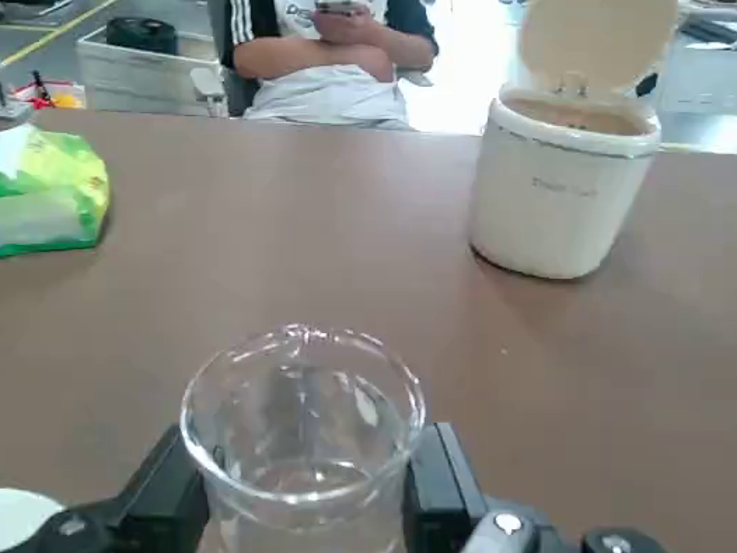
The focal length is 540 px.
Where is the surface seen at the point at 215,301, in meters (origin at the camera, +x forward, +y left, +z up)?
(0.408, 0.117, -0.019)

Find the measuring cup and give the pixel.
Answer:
(301, 455)

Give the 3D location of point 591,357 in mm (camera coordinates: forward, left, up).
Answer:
(400, -162, -59)

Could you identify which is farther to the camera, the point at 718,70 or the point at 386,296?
the point at 718,70

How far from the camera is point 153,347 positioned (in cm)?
36.3

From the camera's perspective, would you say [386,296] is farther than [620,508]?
Yes

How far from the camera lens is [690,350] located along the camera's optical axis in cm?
41.8

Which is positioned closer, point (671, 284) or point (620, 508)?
point (620, 508)

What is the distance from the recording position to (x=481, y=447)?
32.6 cm

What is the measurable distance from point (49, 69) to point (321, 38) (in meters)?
2.526

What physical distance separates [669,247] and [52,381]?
0.546 meters

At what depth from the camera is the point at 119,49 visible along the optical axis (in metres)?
1.490

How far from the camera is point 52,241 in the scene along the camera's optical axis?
0.434 meters

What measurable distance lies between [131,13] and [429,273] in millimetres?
4622

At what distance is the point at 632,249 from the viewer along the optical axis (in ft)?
1.741

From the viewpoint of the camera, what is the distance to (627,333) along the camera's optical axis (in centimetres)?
42.6

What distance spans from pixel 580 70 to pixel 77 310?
1.480 ft

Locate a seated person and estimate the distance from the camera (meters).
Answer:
[321, 17], 1.139 meters

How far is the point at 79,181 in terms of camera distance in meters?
0.448
